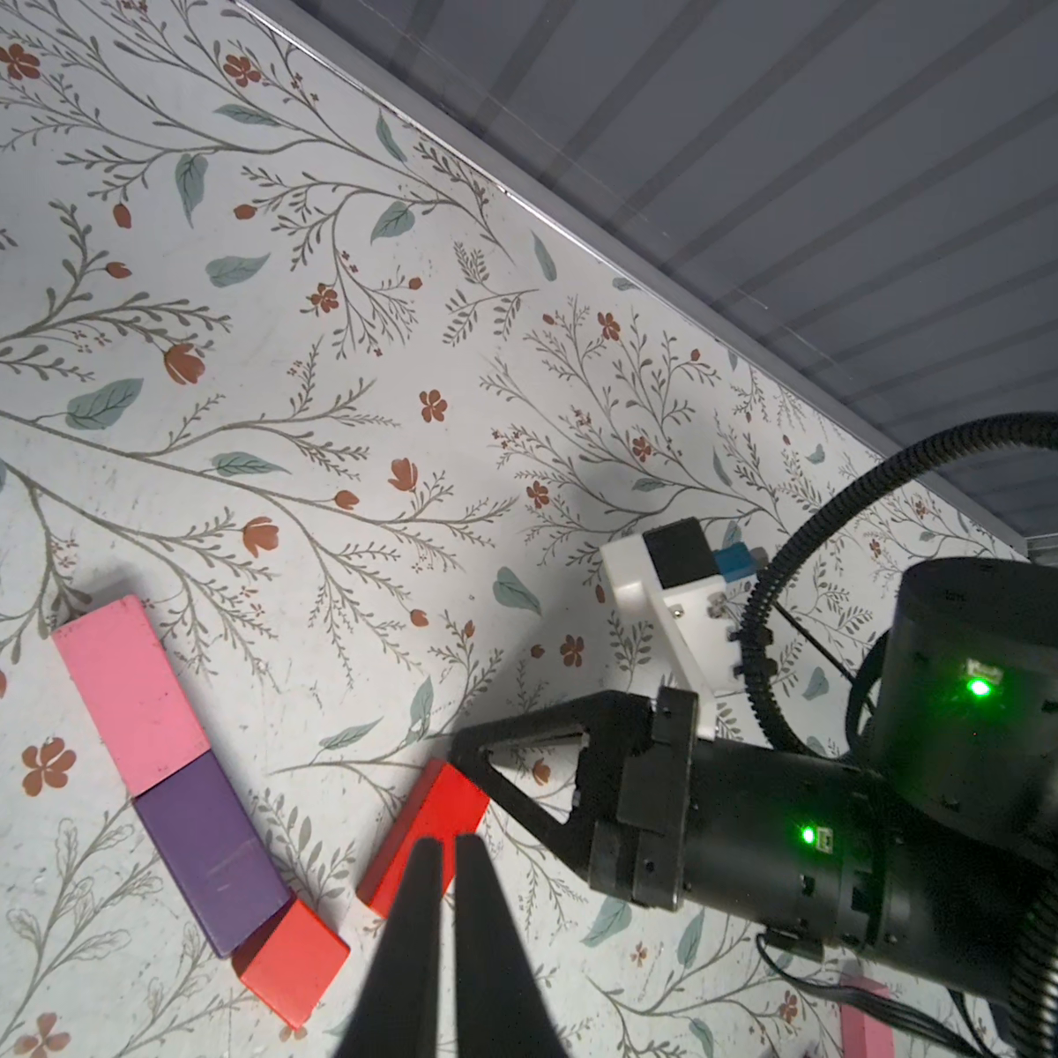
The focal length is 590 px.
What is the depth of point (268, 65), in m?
0.29
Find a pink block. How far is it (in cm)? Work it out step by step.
Position in the image: (106, 644)
Edge pixels: (92, 611), (171, 773)
Span in the image = sqrt((171 - 92)**2 + (773 - 611)**2) = 180 px
Physical span ~ 5.9 cm
Depth = focal length * physical span / span in the image = 590 * 5.9 / 180 = 19.3 cm
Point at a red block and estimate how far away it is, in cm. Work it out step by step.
Position in the image: (294, 953)
Edge pixels: (258, 929), (324, 992)
Span in the image = sqrt((324 - 258)**2 + (992 - 929)**2) = 91 px
Physical span ~ 3.3 cm
Depth = focal length * physical span / span in the image = 590 * 3.3 / 91 = 21.4 cm
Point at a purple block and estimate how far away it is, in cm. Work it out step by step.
Position in the image: (194, 817)
Edge pixels: (171, 775), (257, 927)
Span in the image = sqrt((257 - 171)**2 + (927 - 775)**2) = 175 px
Physical span ~ 5.9 cm
Depth = focal length * physical span / span in the image = 590 * 5.9 / 175 = 19.9 cm
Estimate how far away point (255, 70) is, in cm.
28.8
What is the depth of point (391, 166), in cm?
31.6
